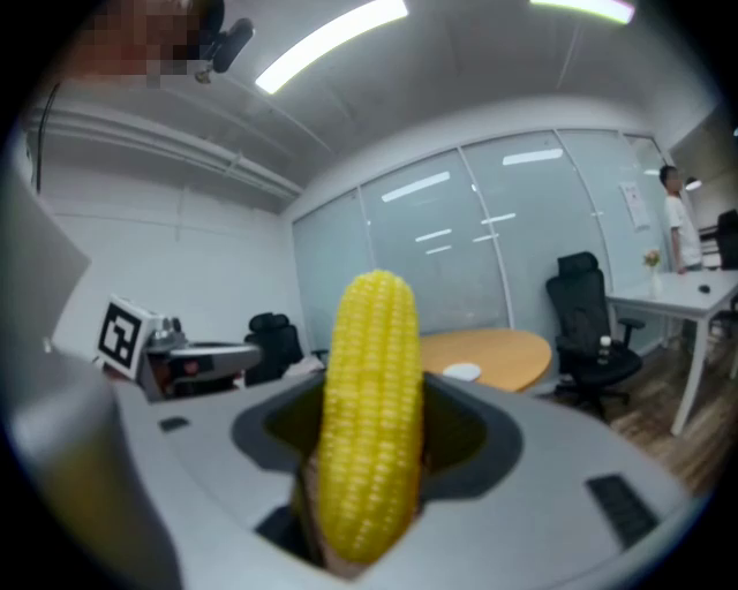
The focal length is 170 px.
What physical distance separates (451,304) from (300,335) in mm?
1799

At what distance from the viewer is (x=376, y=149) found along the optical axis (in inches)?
63.72

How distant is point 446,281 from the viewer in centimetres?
138.5

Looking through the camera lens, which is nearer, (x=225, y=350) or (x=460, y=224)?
(x=225, y=350)

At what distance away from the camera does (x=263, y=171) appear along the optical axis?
5.167ft

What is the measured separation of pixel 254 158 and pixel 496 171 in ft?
9.694

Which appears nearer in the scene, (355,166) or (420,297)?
(420,297)

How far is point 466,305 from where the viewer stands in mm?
1320

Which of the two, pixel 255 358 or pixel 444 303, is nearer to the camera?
pixel 255 358

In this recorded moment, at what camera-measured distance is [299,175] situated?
214.8 cm

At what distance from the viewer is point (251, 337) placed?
143.0 centimetres

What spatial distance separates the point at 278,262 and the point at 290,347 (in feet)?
3.618

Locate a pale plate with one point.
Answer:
(464, 372)

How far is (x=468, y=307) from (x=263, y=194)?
2.953 metres

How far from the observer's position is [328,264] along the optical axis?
6.331 ft

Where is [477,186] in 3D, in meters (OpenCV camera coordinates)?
(0.903, -0.896, 1.213)

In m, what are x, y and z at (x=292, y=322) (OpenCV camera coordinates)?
(-1.014, 0.395, 2.086)

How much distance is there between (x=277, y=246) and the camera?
84.69 inches
